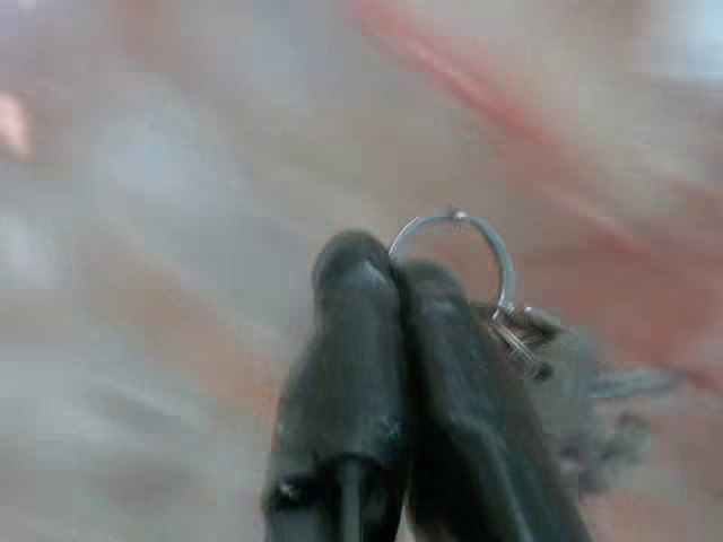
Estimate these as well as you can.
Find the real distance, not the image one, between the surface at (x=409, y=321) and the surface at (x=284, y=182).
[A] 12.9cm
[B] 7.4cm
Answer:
[A] 12.9cm
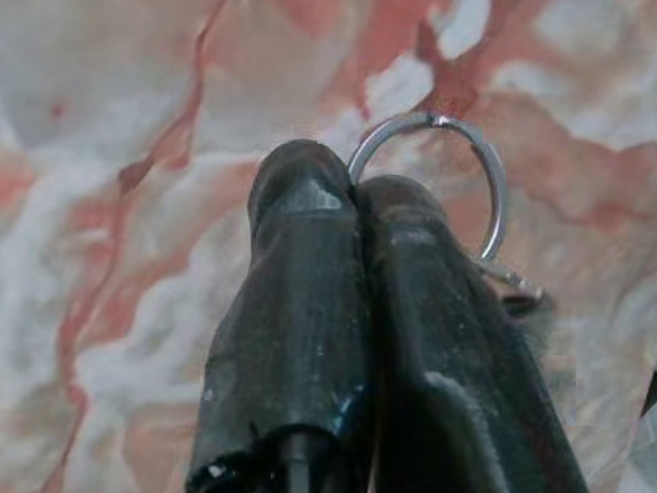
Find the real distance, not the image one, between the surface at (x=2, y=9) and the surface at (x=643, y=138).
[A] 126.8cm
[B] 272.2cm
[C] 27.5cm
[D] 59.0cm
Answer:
[C] 27.5cm
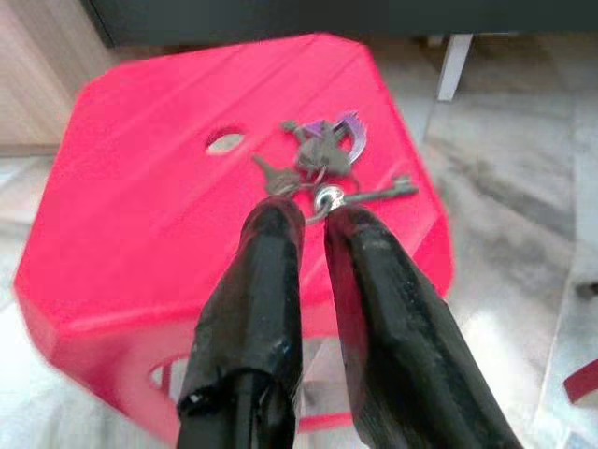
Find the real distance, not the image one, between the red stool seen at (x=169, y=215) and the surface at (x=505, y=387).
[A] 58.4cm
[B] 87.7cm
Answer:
[A] 58.4cm
